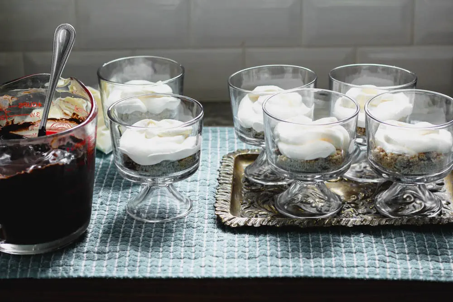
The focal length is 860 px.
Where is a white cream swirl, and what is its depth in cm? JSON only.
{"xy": [377, 107], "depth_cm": 83.8}
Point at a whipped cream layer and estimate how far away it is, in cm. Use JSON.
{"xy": [158, 141], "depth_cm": 76.9}
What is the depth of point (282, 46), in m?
1.072
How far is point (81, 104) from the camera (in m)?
0.797
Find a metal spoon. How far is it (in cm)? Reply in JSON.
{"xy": [57, 66], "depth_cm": 77.4}
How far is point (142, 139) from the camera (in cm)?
77.3
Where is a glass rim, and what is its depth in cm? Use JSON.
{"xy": [314, 91], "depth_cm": 83.6}
